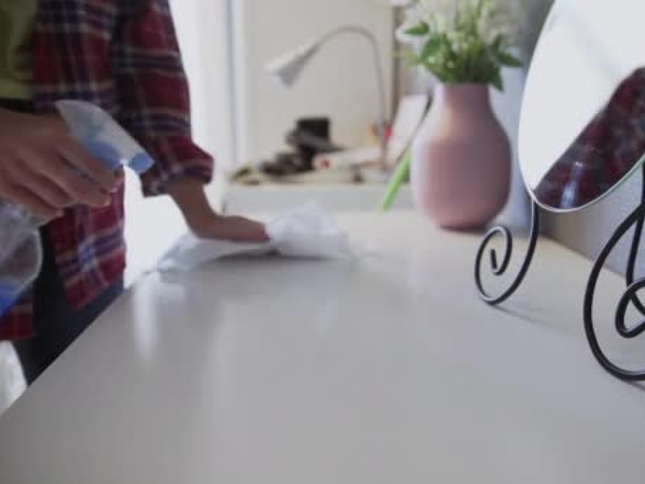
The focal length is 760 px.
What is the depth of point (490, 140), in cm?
93.5
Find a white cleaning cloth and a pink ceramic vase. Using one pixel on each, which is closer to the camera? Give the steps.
White cleaning cloth: at (283, 241), depth: about 80.6 cm
Pink ceramic vase: at (461, 159), depth: about 93.3 cm
Comparison: 80.6 < 93.3
Answer: white cleaning cloth
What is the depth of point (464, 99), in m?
0.947
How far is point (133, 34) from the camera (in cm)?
76.1
